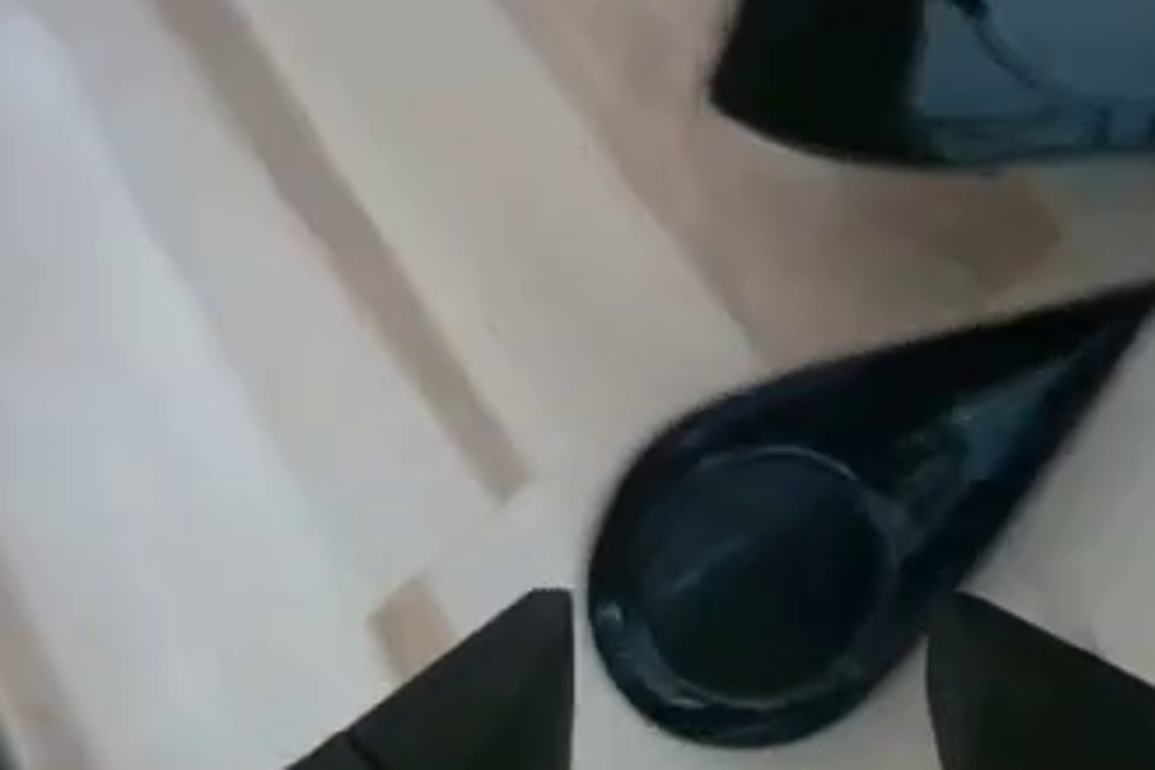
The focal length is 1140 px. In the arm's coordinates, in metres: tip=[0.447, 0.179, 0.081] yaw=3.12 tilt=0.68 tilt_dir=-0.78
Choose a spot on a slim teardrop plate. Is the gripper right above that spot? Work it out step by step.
Slim teardrop plate: pixel (820, 523)
Going straight down, the gripper lands at: (916, 612)
Offset right in the picture ≈ -0.012 m
Offset up in the picture ≈ 0.013 m
Picture right, in the arm's axes = (cos(yaw), sin(yaw)) = (cos(3.12), sin(3.12)) = (-1.000, 0.022)
Picture up, in the arm's axes = (-sin(yaw), cos(yaw)) = (-0.022, -1.000)
Move = offset right × picture right + offset up × picture up = -0.012 × (-1.000, 0.022) + 0.013 × (-0.022, -1.000) = (0.012, -0.013) m
Target = tip + move = (0.447, 0.179) + (0.012, -0.013) = (0.459, 0.166) m
Distance to move = √(0.012² + (-0.013)²) = 0.018 m
Lined up (within 0.02 m)? 0.018 < 0.02, so yes
